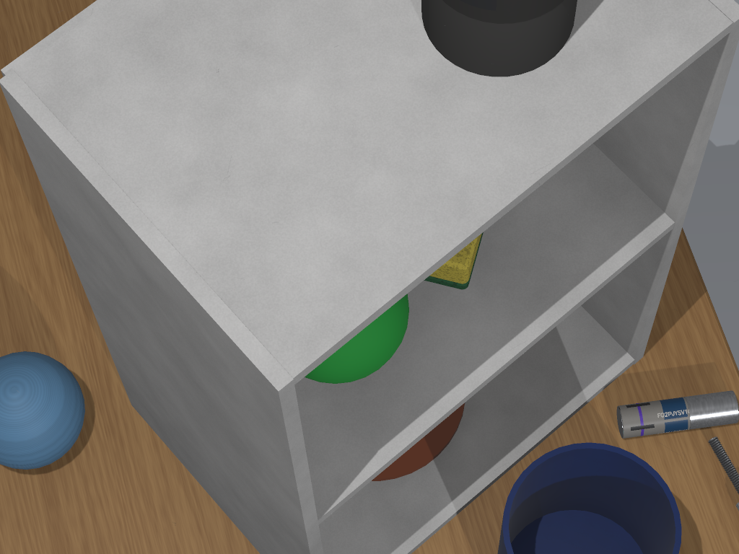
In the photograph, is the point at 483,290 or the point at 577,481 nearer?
the point at 483,290

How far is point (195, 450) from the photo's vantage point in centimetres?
99.1

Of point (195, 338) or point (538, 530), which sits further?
point (538, 530)

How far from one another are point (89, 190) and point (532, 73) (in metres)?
0.175

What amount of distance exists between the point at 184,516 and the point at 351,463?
0.218 metres

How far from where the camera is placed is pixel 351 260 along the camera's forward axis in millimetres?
713

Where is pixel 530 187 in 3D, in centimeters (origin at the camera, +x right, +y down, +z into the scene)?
(6.0, -3.4, 72.4)

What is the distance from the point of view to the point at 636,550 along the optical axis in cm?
104.9

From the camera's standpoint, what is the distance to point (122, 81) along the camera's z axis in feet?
2.444

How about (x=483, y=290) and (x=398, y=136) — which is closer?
(x=398, y=136)

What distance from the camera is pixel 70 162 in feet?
2.409

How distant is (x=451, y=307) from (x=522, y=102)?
7.35 inches

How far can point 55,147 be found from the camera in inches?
29.08

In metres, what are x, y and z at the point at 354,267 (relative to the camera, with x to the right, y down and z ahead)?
(-0.005, -0.003, 0.712)

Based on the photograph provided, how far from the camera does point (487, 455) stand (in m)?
1.069

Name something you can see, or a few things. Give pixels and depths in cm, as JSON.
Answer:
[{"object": "ball", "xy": [37, 410], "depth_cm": 102.9}]

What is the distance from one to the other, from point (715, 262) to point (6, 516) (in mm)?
948

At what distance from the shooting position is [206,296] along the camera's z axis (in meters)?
0.708
